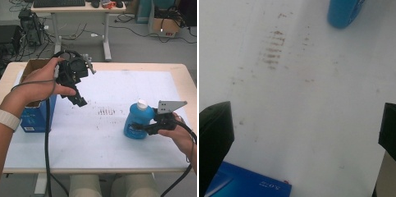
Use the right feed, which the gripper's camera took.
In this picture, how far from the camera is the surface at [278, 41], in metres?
about 0.33 m
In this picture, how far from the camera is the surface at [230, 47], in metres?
about 0.34 m
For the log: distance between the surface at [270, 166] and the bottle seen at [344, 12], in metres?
about 0.28 m
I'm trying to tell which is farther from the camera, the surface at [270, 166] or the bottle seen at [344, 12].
the surface at [270, 166]
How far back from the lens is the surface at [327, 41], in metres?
about 0.32 m
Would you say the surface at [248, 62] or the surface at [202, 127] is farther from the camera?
the surface at [248, 62]
